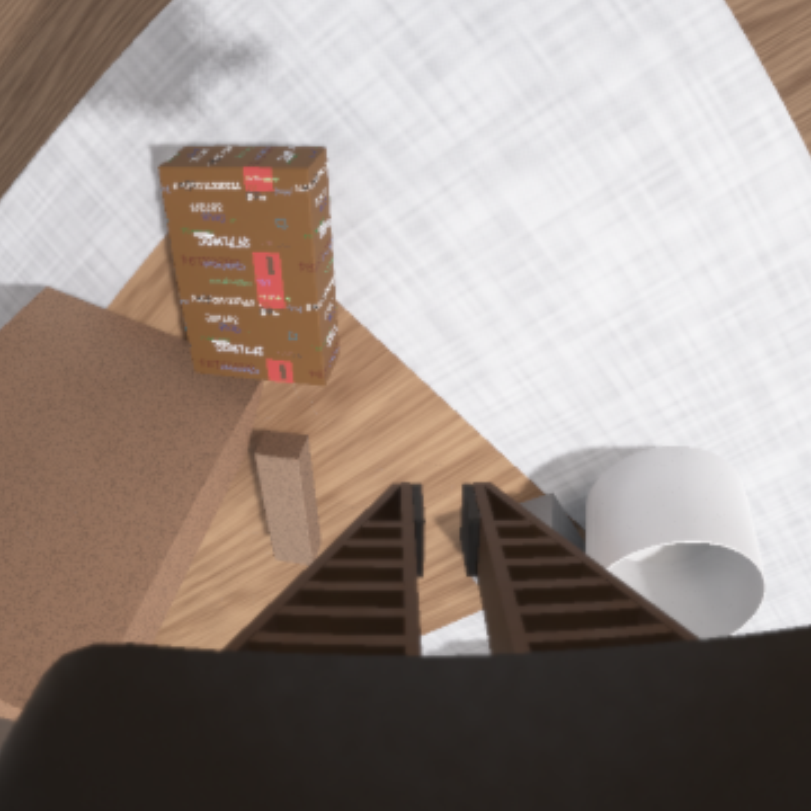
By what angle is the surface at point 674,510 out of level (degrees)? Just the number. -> 90
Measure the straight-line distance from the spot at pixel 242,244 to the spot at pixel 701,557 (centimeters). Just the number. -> 36.0
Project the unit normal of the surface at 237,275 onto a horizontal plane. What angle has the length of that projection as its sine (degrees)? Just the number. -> 0
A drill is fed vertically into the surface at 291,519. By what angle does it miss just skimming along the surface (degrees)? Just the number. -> 89
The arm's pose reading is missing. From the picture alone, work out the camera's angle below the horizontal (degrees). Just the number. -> 51
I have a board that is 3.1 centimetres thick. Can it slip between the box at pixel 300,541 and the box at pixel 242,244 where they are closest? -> yes
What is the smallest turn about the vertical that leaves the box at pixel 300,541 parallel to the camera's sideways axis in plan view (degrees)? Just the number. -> 89
